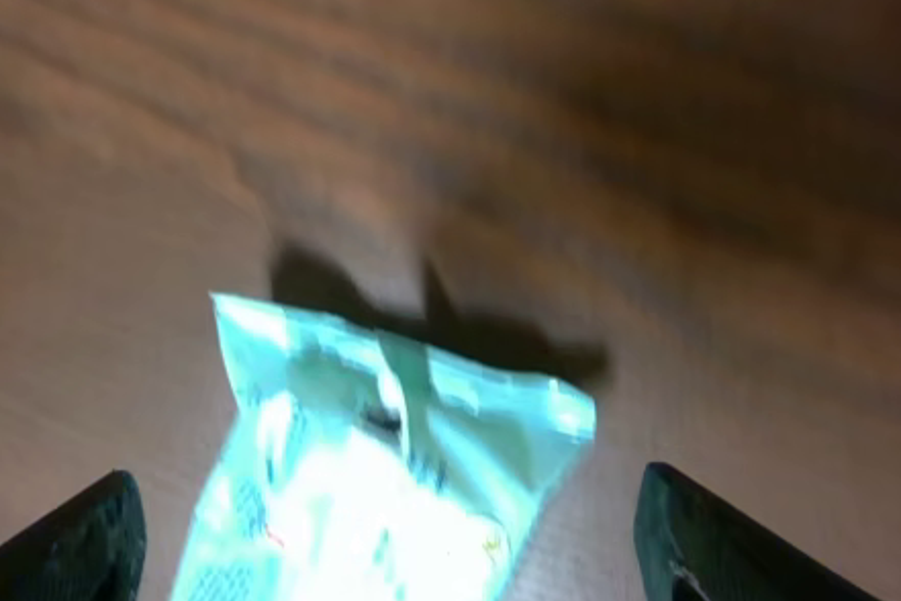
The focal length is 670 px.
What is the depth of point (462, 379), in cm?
13.9
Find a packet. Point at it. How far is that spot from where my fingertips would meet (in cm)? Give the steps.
Where the fingertips would meet: pixel (376, 529), depth ~ 9.5 cm
Packet: pixel (399, 454), depth ~ 13.2 cm
Forward = object depth - fingertip depth = 13.2 - 9.5 = 3.7 cm
Right of the fingertips ~ 0.4 cm
Down from the fingertips ~ -0.1 cm
Distance = sqrt(forward**2 + right**2 + down**2) = sqrt(3.7**2 + 0.4**2 + (-0.1)**2) = 3.7 cm
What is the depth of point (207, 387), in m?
0.172
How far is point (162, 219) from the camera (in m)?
0.171
